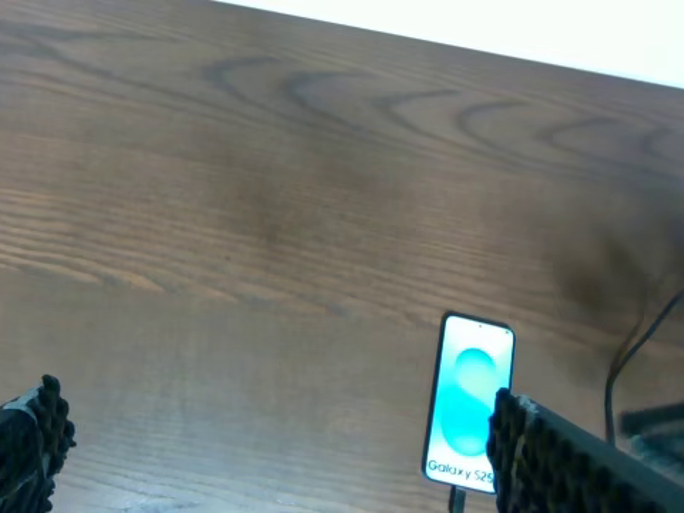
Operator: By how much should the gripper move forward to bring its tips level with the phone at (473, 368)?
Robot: 29.0cm ahead.
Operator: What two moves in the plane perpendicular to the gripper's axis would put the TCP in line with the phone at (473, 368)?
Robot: Go 18.8cm right and 22.7cm down.
